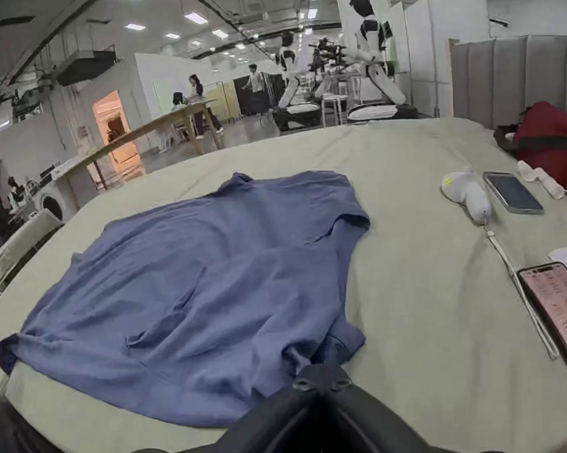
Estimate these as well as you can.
nearer the camera? the point at (x=224, y=179) or the point at (x=329, y=306)
the point at (x=329, y=306)
In terms of distance to the camera, which is greater: the point at (x=368, y=312) or the point at (x=242, y=225)?
the point at (x=242, y=225)
So how far away from us is the point at (x=381, y=61) in this picture, in inches?
77.6 inches
Hey, which is nearer the camera, the point at (x=444, y=394) or the point at (x=254, y=242)?
the point at (x=444, y=394)
